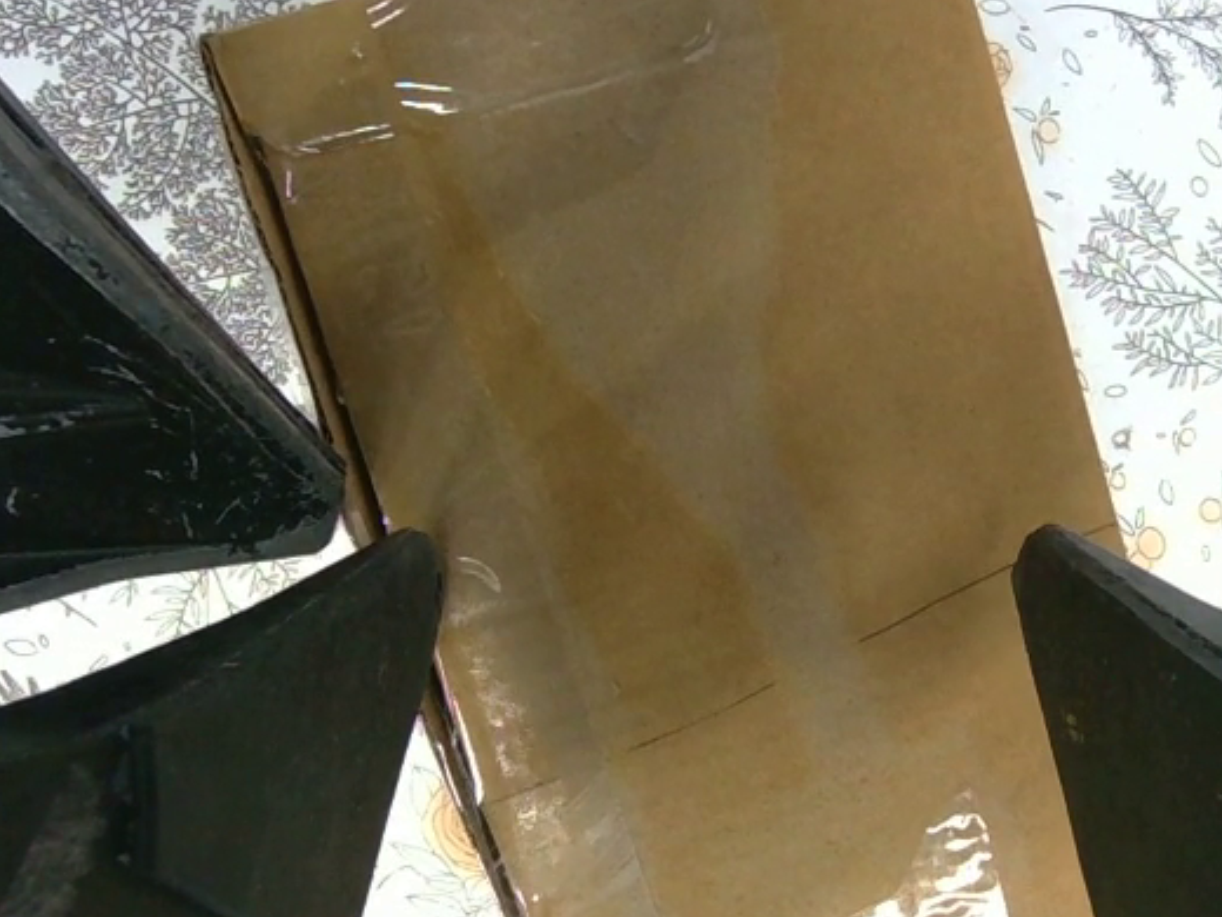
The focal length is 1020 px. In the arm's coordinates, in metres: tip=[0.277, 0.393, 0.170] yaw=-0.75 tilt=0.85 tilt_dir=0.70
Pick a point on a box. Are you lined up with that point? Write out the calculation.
Box: at (628, 165)
Going straight down, the gripper lands at: (720, 541)
Gap right in the picture: about -0.014 m
Gap up in the picture: about 0.056 m
Picture right, in the arm's axes = (cos(yaw), sin(yaw)) = (cos(-0.75), sin(-0.75)) = (0.732, -0.682)
Picture up, in the arm's axes = (-sin(yaw), cos(yaw)) = (0.682, 0.732)
Move = gap right * picture right + gap up * picture up = -0.014 * (0.732, -0.682) + 0.056 * (0.682, 0.732) = (0.028, 0.051) m
Target = tip + move = (0.277, 0.393) + (0.028, 0.051) = (0.305, 0.444) m
Length of the move = sqrt(0.028^2 + 0.051^2) = 0.058 m
Lined up (within 0.02 m)? 0.058 >= 0.02, so no
